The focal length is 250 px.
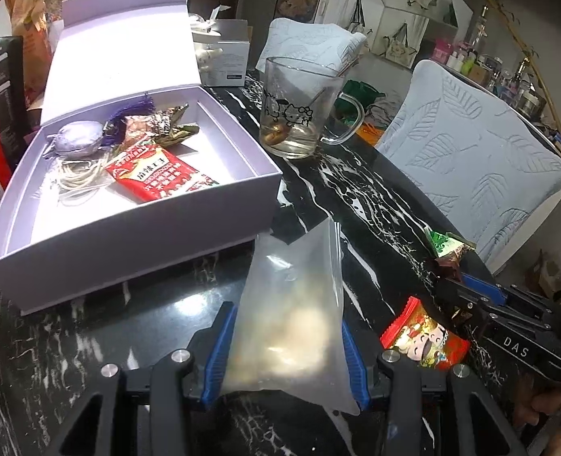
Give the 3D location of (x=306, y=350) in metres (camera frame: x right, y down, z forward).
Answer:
(0.010, 0.047, 0.088)

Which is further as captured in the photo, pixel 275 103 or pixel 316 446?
pixel 275 103

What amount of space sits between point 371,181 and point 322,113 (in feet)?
0.34

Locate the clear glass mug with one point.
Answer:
(296, 108)

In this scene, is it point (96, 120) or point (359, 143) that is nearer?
point (96, 120)

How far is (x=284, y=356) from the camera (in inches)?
3.29

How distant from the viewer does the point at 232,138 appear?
0.22 m

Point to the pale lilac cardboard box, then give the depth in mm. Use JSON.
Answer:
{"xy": [130, 253], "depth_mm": 135}

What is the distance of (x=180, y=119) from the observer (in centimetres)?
27.2

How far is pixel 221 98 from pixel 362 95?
5.858ft

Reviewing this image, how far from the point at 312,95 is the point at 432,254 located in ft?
0.67

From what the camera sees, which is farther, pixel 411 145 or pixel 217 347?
pixel 411 145

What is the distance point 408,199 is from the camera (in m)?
0.28

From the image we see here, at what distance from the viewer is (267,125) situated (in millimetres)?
262

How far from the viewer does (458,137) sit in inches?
16.94

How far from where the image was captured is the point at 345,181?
277 millimetres

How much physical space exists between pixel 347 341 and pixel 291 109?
0.22m

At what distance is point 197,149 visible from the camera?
0.859 feet

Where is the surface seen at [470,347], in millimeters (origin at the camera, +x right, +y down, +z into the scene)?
(169, 103, 152)

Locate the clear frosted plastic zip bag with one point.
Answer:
[292,318]
